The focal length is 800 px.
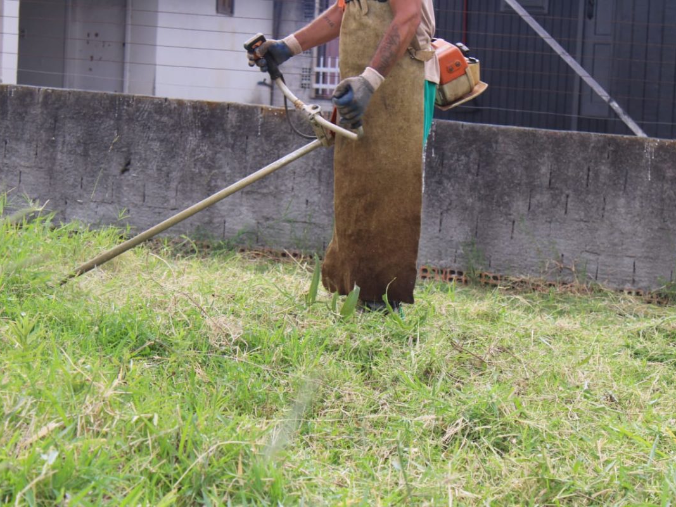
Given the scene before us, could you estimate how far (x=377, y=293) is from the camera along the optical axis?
352 cm

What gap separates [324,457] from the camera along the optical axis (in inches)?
89.9

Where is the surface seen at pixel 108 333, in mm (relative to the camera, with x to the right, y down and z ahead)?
(-838, 291, 2929)

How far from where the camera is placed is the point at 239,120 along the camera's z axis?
5.55 m

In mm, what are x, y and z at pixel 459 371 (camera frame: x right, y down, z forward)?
(465, 452, 3076)

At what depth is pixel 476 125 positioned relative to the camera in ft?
17.8

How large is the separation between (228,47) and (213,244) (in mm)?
7850

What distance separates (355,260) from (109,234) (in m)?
2.19

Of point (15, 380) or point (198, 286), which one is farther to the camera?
point (198, 286)

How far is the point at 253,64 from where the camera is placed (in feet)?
12.3

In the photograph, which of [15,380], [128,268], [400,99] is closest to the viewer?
[15,380]

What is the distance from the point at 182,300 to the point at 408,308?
114 cm

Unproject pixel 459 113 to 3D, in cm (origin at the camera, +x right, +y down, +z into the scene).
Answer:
(126, -146, 836)

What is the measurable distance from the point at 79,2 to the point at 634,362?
39.5 ft

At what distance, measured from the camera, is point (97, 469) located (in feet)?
6.06

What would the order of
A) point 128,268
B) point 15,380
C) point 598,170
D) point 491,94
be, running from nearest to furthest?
point 15,380 < point 128,268 < point 598,170 < point 491,94

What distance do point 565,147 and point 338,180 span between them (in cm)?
245

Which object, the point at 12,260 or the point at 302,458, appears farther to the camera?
the point at 12,260

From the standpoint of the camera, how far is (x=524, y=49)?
8.22m

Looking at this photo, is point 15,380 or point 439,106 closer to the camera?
point 15,380

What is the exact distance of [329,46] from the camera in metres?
12.0

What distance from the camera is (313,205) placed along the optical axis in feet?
18.0

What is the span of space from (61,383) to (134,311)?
3.08ft
